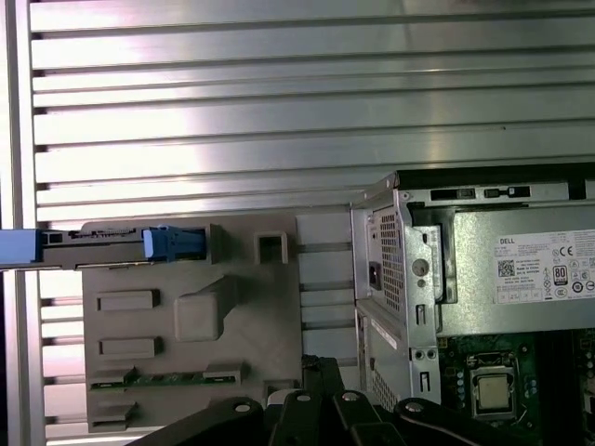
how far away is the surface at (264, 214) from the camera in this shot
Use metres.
approx. 0.378 metres
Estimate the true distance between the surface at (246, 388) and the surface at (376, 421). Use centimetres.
approx. 30.1 centimetres
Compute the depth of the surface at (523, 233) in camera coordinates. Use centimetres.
approx. 22.5 centimetres
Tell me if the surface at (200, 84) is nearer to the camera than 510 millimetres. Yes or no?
yes
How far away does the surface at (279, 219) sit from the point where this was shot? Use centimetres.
approx. 37.7 centimetres
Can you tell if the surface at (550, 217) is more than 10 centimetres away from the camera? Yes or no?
yes
